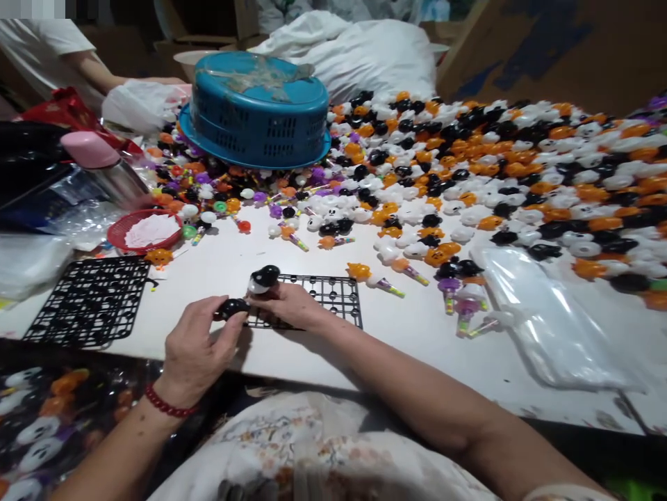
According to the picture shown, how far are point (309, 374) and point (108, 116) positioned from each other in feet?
2.983

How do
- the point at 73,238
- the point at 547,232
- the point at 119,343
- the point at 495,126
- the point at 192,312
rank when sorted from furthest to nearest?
1. the point at 495,126
2. the point at 547,232
3. the point at 73,238
4. the point at 119,343
5. the point at 192,312

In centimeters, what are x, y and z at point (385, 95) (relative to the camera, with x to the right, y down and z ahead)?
(14.2, -60.0, 68.9)

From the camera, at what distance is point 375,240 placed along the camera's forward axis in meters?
0.527

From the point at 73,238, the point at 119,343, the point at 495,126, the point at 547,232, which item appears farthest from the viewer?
the point at 495,126

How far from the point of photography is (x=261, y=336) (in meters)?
0.340

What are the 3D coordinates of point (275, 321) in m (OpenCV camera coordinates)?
(-0.099, 0.158, 0.357)

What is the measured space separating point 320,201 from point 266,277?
32.6cm

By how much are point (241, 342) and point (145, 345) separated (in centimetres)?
14.9

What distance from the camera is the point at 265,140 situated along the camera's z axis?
0.445 m

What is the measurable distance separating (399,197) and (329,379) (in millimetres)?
538

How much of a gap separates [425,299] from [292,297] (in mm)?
264

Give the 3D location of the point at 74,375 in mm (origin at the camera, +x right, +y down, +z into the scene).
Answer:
(-460, 298, 306)

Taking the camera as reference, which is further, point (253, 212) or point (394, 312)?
point (253, 212)

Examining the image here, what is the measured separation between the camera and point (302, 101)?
1.437 ft

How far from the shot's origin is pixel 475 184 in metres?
0.709

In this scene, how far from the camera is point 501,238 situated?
1.880 feet

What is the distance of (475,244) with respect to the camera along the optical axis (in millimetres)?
569

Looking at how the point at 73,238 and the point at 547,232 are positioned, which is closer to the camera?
the point at 73,238

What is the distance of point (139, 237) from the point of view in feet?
1.288

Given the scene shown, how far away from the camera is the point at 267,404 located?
30.6 cm

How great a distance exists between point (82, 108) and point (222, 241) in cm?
47.1

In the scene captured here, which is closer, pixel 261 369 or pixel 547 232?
pixel 261 369
